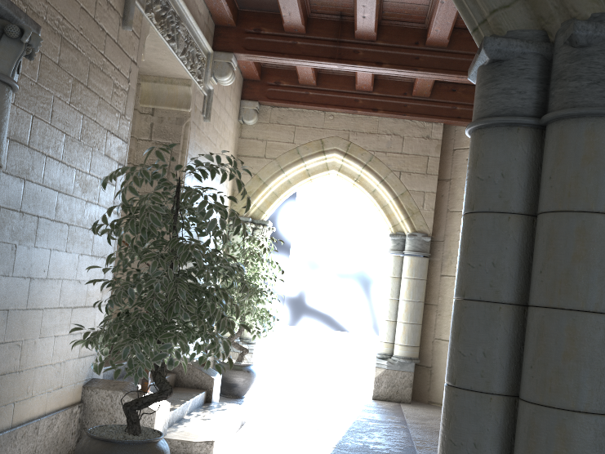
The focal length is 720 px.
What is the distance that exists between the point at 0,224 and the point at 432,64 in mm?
4050

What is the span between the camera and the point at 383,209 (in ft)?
25.2

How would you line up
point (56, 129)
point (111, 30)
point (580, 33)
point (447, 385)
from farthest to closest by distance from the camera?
point (111, 30)
point (56, 129)
point (447, 385)
point (580, 33)

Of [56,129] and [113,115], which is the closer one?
[56,129]

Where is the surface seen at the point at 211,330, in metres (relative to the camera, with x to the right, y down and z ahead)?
(-0.40, 0.46, 3.20)

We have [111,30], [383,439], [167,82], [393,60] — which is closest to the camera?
[111,30]

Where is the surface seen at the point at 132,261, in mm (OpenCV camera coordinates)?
(-757, 157, 3271)

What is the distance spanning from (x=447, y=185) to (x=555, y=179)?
19.8 feet

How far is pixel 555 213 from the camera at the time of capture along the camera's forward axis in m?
1.72

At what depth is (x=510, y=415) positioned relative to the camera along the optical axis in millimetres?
1787

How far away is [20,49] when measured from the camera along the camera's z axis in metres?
2.10

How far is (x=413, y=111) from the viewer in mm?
7484

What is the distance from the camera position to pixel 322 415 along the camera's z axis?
6083mm

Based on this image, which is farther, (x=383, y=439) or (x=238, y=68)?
(x=238, y=68)

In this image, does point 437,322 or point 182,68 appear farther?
point 437,322

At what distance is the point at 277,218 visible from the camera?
31.2 ft

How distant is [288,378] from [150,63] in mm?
4342

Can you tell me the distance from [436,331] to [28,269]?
16.8ft

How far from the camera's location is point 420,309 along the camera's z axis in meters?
7.42

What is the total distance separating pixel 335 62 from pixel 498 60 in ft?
14.0

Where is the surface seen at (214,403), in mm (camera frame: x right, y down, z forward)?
(-664, 1332, 5425)

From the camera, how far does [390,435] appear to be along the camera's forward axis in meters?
5.46

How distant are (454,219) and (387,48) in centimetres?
224
